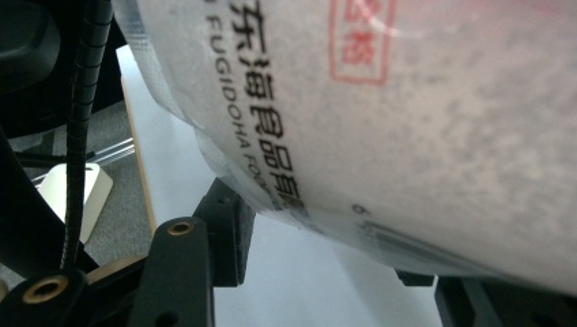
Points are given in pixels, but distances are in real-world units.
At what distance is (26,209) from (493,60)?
0.314 metres

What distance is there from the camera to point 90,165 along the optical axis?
1.060 m

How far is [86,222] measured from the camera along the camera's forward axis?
955 mm

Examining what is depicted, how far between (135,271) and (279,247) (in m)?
0.104

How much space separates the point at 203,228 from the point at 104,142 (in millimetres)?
1337

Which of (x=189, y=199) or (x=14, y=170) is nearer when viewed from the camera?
(x=189, y=199)

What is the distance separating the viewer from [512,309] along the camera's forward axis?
0.050 meters

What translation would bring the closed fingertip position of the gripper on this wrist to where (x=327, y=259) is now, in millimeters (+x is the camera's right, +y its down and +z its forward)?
(12, 45, 45)

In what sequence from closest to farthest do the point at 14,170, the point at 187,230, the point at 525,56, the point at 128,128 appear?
the point at 525,56 → the point at 187,230 → the point at 14,170 → the point at 128,128

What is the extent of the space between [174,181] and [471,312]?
0.184 metres

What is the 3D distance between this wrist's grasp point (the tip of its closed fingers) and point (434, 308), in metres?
0.088

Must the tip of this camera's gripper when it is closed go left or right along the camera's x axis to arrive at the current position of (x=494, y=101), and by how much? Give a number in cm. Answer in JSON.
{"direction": "right", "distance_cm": 1.7}

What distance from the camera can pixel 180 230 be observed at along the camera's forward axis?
0.072 meters

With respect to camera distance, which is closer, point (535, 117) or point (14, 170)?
point (535, 117)

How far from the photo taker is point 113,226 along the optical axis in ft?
3.260

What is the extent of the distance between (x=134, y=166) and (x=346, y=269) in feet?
3.785

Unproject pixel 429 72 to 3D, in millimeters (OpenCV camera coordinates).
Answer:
(18, -12, 38)

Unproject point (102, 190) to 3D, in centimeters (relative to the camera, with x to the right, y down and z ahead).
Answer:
(-65.0, 9.4, 103.2)

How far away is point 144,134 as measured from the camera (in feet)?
0.762

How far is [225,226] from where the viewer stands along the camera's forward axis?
76 millimetres

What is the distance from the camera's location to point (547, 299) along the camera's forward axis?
52 millimetres

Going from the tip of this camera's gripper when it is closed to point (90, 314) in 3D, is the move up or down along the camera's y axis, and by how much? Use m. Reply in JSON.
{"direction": "down", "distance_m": 0.024}

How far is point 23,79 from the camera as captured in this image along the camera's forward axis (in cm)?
15.7

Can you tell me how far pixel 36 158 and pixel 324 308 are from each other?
1.369 m

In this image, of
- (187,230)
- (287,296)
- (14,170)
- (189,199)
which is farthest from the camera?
(14,170)

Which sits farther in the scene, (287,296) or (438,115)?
(287,296)

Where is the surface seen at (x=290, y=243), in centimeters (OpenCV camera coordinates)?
(0.1, 4.5, 16.6)
